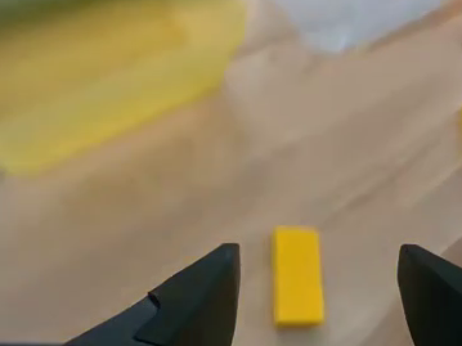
<question>Jaw opening for the yellow block? Measure in cm. Number only.</question>
<answer>3.1</answer>
<question>The yellow block length? Measure in cm. Number only.</question>
<answer>6.4</answer>
<question>How far away does the yellow block sit from the point where this was shot? Measure in cm. Number only.</question>
<answer>26.4</answer>
